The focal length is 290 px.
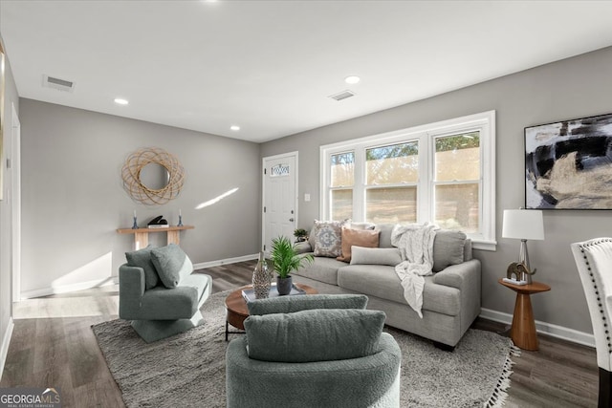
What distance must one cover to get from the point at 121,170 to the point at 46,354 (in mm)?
2806

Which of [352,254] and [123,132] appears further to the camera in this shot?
[123,132]

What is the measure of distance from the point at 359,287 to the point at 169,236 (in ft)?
10.8

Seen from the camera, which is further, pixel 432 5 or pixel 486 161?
pixel 486 161

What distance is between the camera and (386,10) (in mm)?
2053

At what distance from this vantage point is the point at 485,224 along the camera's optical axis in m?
3.17

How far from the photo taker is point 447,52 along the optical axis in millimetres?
2582

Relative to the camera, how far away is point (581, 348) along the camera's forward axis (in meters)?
2.49

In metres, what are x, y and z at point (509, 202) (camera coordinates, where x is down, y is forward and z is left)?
(-0.02, 3.00, -2.08)

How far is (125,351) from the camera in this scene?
7.86 feet

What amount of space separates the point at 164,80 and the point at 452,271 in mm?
3484

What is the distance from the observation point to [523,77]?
2.92m

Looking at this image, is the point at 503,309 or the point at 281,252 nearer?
the point at 281,252

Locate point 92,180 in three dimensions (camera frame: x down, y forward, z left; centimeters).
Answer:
(-34, 423, 307)

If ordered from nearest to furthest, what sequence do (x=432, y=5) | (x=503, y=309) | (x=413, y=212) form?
(x=432, y=5), (x=503, y=309), (x=413, y=212)

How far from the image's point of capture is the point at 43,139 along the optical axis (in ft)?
12.6

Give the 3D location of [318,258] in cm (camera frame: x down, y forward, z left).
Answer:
(69, 374, -16)

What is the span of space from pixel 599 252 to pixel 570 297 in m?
1.41

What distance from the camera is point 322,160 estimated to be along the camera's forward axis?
195 inches

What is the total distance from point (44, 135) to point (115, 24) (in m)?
2.61

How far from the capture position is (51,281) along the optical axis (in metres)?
3.91

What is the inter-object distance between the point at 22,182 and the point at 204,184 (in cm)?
241

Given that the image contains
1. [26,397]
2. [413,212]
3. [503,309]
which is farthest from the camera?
[413,212]
